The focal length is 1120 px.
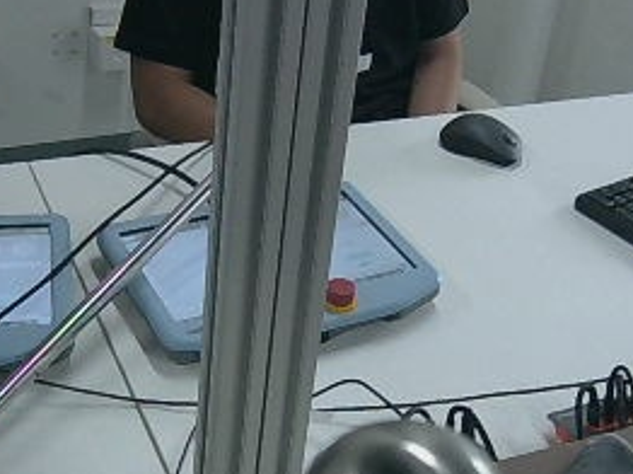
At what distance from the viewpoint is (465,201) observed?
52.39 inches

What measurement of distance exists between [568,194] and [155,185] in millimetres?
499

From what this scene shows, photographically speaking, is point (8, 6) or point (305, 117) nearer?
point (305, 117)

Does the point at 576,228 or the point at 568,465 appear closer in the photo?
the point at 568,465

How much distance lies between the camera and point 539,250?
125.7cm

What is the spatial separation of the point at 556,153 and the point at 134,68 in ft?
2.05

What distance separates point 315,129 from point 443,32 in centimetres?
121.8

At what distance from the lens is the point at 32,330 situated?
1002 millimetres

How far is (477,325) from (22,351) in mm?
440

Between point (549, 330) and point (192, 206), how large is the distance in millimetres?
380

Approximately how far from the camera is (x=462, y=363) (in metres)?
1.06

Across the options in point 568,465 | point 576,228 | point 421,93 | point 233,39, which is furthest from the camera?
point 421,93

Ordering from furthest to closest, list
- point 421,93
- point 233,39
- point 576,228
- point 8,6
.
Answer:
point 8,6 → point 421,93 → point 576,228 → point 233,39

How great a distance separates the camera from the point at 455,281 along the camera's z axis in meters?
1.18

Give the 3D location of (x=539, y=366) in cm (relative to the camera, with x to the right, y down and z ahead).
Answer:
(21.4, 12.4, 107.0)

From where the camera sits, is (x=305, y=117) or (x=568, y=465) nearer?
(x=305, y=117)

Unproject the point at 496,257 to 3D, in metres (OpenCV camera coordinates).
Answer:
(0.197, 0.023, 1.232)

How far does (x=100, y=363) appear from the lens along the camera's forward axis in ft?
3.33

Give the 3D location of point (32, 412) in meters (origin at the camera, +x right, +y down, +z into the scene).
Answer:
(-0.241, 0.149, 0.950)

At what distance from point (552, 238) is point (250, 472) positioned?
27.73 inches

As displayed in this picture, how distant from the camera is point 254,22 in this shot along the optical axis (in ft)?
1.69

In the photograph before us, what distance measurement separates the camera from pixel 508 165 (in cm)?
142.2

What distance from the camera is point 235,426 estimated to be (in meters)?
0.64
